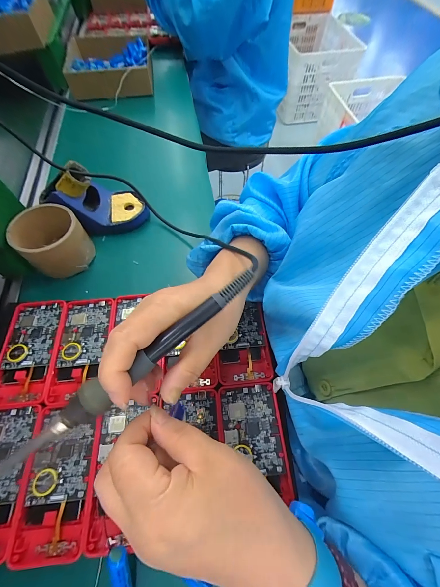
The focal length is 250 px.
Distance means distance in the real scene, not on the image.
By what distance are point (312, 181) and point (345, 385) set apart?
209 mm

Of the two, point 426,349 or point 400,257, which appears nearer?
point 400,257

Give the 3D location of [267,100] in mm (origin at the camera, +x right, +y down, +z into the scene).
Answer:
(148, -599, 762)

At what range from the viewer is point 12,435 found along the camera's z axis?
0.251 m

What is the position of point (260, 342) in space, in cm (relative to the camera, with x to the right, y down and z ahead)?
(4.8, 5.8, 29.4)

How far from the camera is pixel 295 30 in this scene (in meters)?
1.934

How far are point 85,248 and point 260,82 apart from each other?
77.5 centimetres

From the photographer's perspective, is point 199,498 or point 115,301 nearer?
point 199,498

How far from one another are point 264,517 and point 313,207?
22.0 cm

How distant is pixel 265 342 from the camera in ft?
0.965

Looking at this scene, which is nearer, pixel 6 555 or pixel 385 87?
pixel 6 555

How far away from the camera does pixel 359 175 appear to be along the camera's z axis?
19.3cm

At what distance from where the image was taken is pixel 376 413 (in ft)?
0.439

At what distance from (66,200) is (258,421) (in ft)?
1.252

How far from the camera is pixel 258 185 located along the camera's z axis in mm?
307

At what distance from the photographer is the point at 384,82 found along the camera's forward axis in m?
1.415

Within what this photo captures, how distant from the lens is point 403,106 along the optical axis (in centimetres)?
18.3

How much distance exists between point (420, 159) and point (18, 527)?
0.440 metres

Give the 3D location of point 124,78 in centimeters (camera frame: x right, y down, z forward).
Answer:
(-22.0, -49.6, 56.8)

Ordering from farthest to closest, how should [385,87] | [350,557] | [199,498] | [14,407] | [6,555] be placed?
[385,87]
[14,407]
[6,555]
[350,557]
[199,498]

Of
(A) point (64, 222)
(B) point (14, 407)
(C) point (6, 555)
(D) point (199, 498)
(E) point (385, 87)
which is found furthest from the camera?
(E) point (385, 87)

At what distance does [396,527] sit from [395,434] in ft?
0.237

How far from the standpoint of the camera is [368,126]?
0.657 feet
